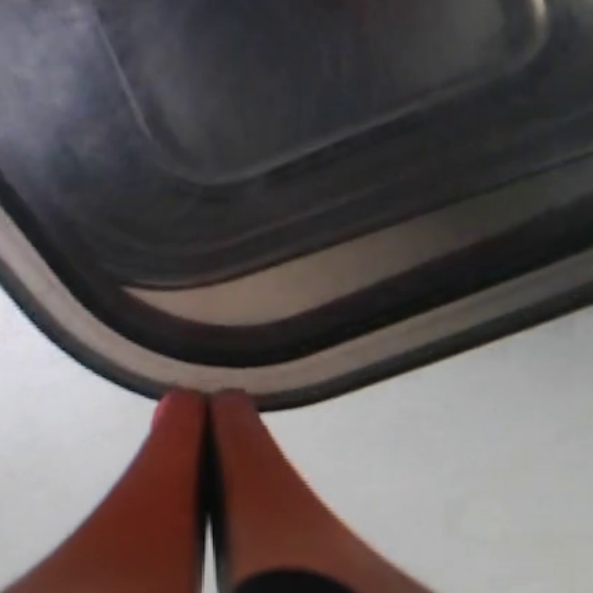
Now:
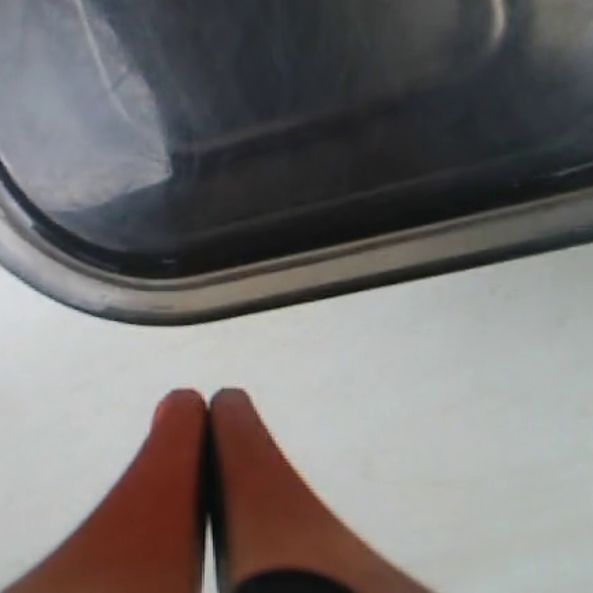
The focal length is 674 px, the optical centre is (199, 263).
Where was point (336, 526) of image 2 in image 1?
on the gripper
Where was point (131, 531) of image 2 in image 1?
on the gripper
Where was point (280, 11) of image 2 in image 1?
[305, 19]
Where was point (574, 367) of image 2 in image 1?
out of view
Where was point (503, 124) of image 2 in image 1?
[556, 119]
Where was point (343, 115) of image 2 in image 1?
[379, 121]
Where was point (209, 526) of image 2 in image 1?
on the gripper
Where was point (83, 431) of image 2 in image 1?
hidden
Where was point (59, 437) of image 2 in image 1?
[98, 486]
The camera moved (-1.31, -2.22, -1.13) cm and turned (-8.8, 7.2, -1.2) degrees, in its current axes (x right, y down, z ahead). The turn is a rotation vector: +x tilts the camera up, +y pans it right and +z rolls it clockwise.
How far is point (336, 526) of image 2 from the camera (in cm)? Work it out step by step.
In image 1: it moves with the camera, so can't triangulate
Depth by eye ~ 7.6 cm
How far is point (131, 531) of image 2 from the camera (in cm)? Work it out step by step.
In image 1: it moves with the camera, so can't triangulate
Depth by eye ~ 7.4 cm
